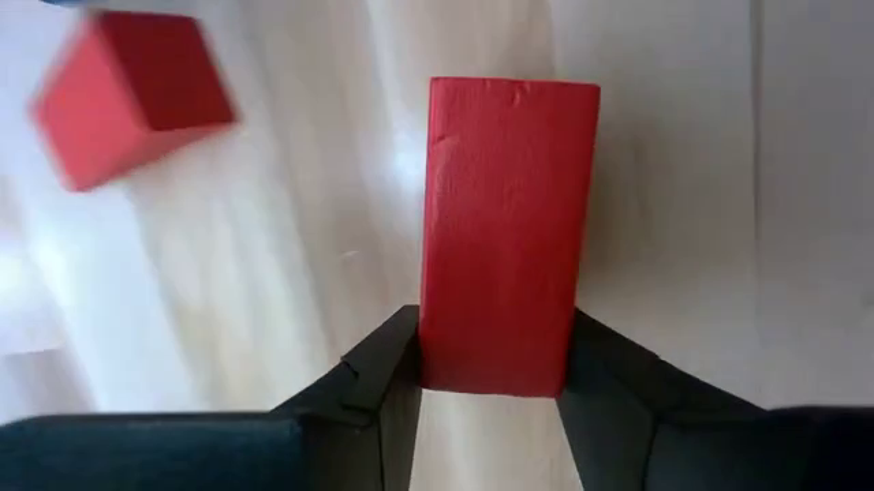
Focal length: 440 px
### How far is the red block at pixel (511,127) from where the fingertips are? Use millimetres. No need to be exact.
Around 53 millimeters

